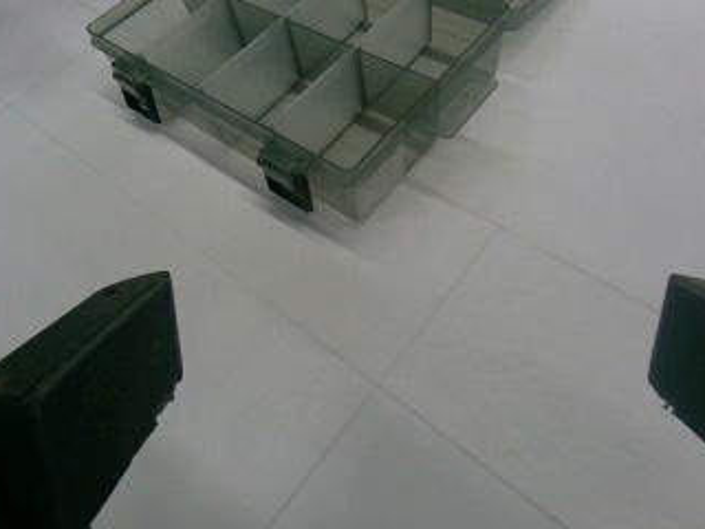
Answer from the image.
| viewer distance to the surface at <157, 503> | 19 cm. |
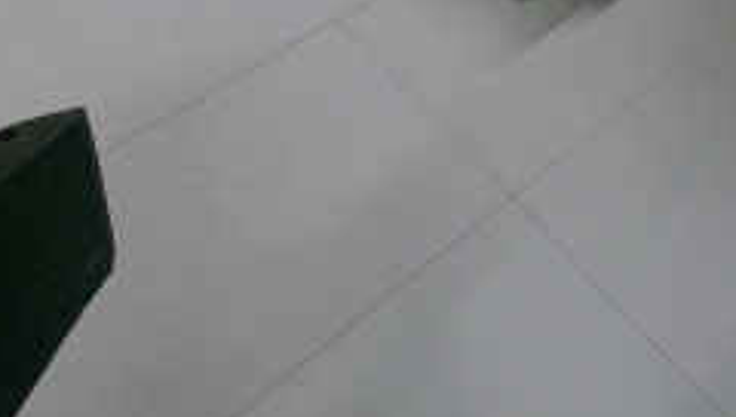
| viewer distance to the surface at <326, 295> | 20 cm. |
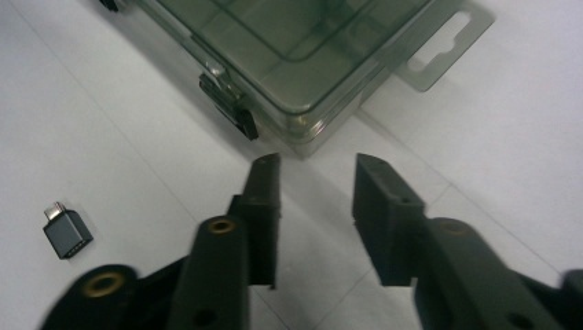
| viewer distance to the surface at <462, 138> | 14 cm. |
